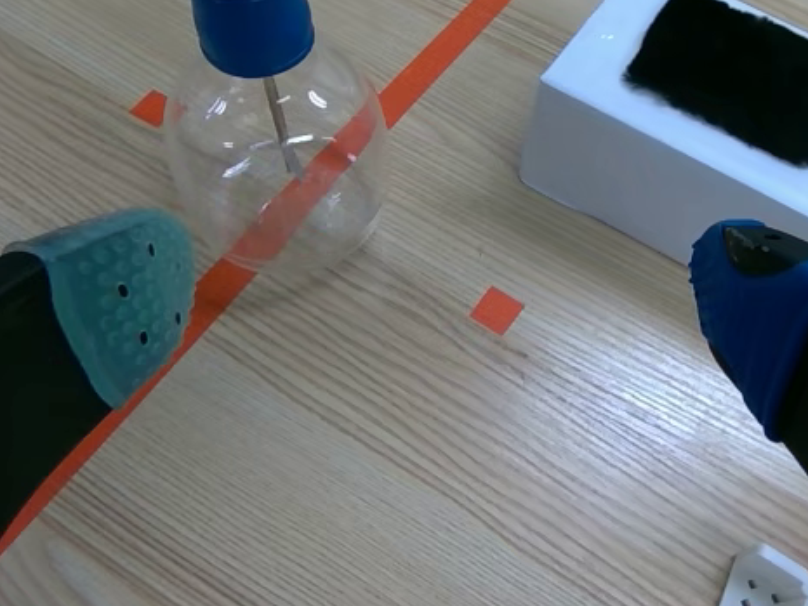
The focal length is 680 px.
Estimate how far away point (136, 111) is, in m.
0.365
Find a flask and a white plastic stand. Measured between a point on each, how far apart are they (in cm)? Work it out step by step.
Flask: at (275, 125), depth ≈ 25.3 cm
White plastic stand: at (774, 603), depth ≈ 26.4 cm
Offset across the image ≈ 26.7 cm
Depth offset = 26.4 - 25.3 = 1.1 cm
Distance = √(offset across the image² + depth offset²) = √(26.7² + 1.1²) = 26.7 cm
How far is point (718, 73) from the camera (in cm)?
31.5
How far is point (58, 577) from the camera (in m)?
0.250
